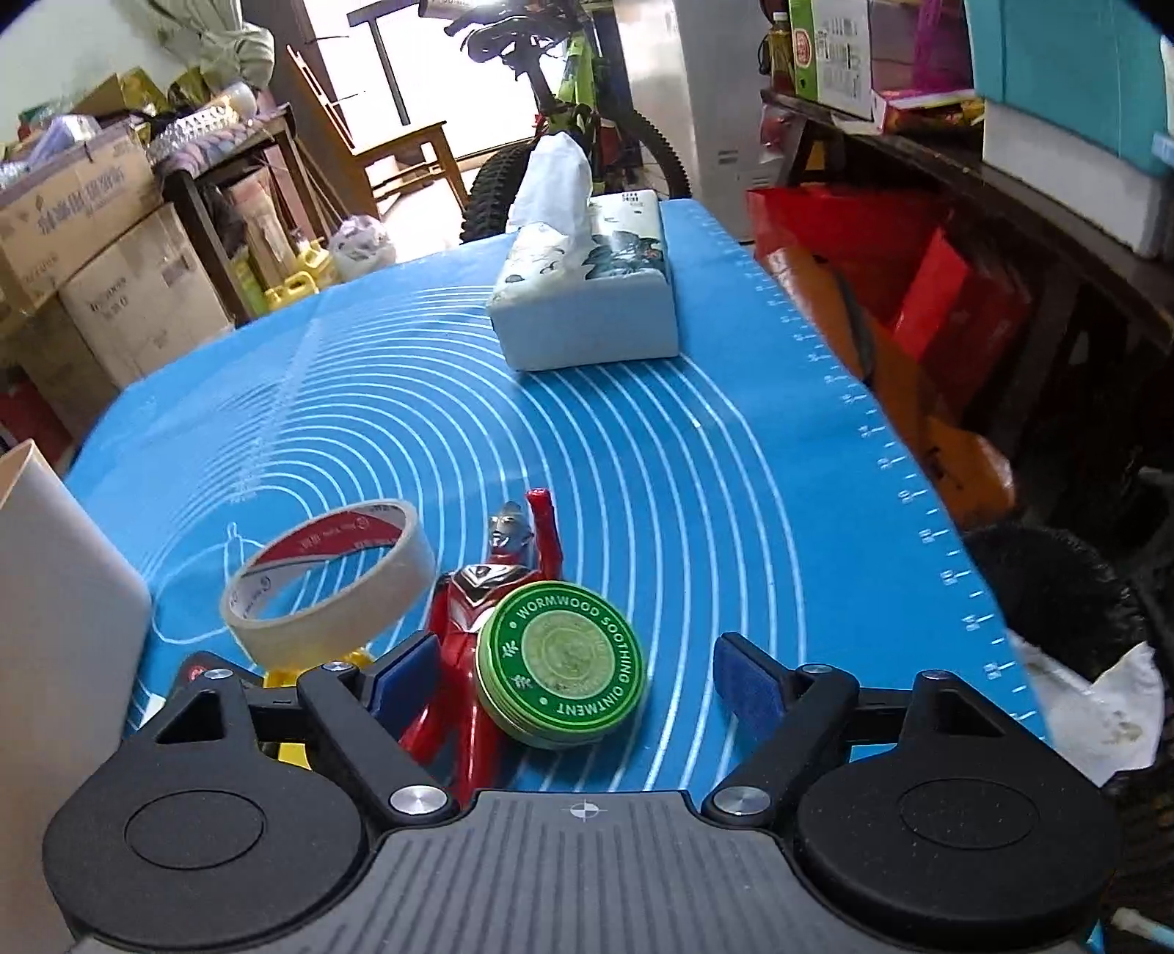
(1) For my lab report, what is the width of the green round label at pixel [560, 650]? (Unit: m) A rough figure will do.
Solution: Roughly 0.05 m.
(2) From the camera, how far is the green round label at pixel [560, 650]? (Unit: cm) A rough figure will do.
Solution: Estimated at 15 cm.
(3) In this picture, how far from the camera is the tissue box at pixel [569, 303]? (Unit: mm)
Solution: Close to 249 mm.
